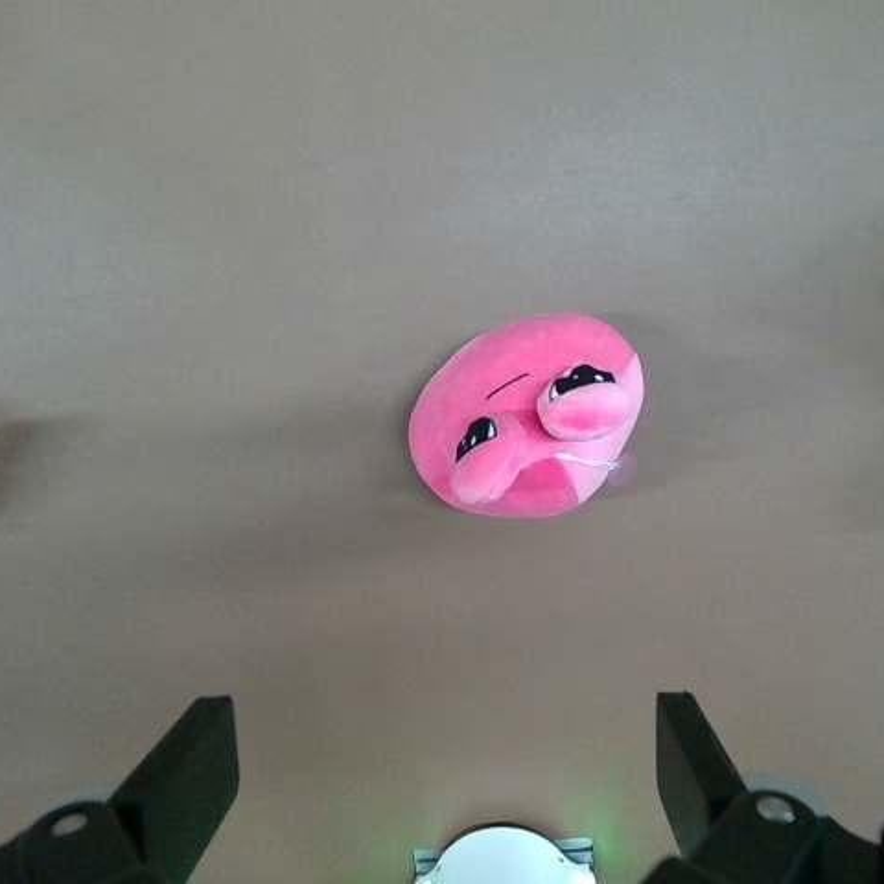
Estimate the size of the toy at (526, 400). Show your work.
Physical span ≈ 14.5 cm
Edges: (526, 319), (526, 516)
Span in pixels = 516 - 319 = 197 px
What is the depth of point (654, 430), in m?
0.627
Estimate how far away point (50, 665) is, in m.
0.690
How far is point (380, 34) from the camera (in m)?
0.563
